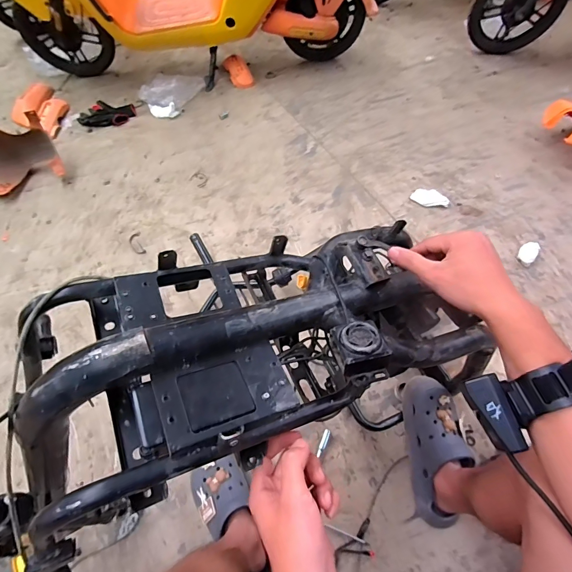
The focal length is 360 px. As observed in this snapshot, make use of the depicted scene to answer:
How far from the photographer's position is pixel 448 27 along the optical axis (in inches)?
72.60

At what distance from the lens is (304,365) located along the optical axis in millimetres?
406

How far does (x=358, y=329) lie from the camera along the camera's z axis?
0.36 m

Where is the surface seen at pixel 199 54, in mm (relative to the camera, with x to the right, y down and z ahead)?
(-420, -1119, 1730)

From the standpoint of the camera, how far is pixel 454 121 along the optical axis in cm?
142.1

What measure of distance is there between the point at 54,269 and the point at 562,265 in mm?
1496

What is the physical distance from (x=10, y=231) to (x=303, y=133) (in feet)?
3.58

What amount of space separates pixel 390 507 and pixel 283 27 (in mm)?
1765

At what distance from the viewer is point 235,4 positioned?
142.3 centimetres

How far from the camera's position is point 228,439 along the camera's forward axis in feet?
0.94

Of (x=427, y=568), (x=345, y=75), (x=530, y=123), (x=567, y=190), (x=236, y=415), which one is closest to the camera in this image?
(x=236, y=415)

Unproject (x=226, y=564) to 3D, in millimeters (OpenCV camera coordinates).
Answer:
(-75, 355, 455)

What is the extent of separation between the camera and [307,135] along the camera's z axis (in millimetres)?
1413

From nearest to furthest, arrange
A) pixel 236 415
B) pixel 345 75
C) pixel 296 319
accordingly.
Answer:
1. pixel 236 415
2. pixel 296 319
3. pixel 345 75

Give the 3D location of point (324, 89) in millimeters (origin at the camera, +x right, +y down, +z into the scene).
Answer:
(169, -869, 1579)

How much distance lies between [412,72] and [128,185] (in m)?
1.37

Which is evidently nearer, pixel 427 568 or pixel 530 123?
pixel 427 568

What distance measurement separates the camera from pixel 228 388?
333mm

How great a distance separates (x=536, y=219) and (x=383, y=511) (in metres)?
0.99

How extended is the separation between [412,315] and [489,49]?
1.85m

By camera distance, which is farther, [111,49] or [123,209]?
[111,49]

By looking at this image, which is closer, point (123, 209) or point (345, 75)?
point (123, 209)

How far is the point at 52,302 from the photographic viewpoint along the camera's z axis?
0.37 meters
